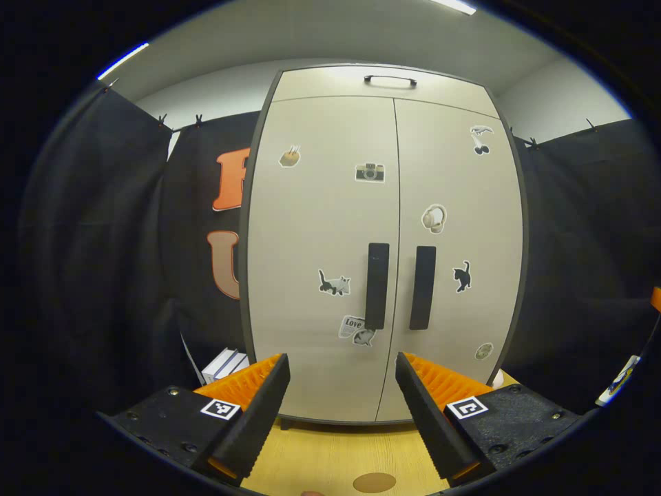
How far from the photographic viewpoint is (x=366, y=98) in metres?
0.35

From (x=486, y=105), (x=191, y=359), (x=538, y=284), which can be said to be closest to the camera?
(x=486, y=105)

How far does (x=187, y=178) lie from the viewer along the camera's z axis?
0.84m

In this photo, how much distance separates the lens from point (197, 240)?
873 mm

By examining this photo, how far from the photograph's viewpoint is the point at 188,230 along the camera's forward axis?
0.86 m

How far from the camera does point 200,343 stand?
87.5cm

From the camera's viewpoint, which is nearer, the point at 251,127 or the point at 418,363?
the point at 418,363

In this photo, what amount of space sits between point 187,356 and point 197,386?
0.23 metres

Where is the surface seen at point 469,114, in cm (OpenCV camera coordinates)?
(29.2, -33.8, 32.5)

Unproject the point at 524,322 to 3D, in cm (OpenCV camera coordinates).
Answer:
(91.1, 40.1, 69.4)

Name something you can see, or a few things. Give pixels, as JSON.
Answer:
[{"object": "cabinet", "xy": [386, 242]}]

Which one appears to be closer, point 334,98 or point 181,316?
point 334,98

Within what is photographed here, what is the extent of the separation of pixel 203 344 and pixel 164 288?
1.241 ft

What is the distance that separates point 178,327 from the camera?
2.644ft

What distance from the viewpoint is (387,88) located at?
1.182ft

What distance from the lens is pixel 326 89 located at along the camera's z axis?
373mm

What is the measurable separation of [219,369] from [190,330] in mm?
606

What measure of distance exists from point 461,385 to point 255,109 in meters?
1.26
